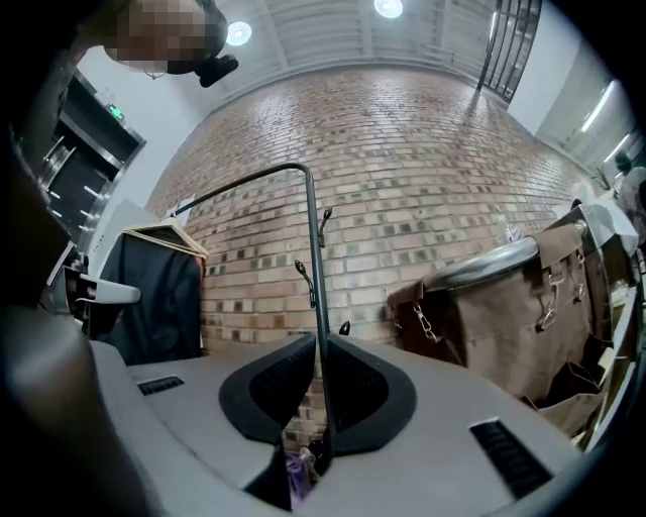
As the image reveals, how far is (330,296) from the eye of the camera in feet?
1.79

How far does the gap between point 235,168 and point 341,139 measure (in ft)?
2.55

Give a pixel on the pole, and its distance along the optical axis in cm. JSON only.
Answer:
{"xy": [316, 251], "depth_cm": 35.5}

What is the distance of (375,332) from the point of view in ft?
1.56

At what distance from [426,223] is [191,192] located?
166.7 cm

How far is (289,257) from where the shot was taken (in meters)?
0.63

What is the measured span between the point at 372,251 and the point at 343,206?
0.807 ft

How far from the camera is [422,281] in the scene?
0.590ft

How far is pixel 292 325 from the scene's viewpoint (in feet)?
1.76

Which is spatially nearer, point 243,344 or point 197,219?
point 243,344

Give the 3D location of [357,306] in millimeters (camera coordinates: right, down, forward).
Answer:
(119, 172, 517)

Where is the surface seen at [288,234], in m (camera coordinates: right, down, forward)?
(-0.158, -0.101, 0.663)

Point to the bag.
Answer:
(299, 476)

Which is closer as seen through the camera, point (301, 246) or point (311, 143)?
point (301, 246)

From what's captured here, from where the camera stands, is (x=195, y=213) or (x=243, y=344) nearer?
(x=243, y=344)

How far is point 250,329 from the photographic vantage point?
0.56 m

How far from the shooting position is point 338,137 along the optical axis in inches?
33.18

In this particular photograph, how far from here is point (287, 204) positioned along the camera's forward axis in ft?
2.37

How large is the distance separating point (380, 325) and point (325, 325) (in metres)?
0.30
